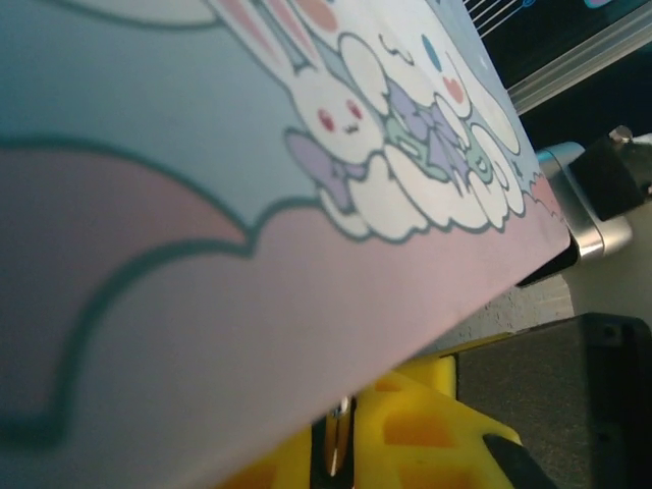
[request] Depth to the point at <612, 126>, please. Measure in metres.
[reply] 0.612 m
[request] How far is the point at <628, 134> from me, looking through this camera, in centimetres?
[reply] 12.8 cm
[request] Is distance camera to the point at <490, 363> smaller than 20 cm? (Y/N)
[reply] Y
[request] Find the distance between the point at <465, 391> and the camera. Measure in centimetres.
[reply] 8.3 cm
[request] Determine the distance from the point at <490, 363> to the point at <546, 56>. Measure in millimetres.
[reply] 718 mm
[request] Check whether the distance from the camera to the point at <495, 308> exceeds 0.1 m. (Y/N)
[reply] Y
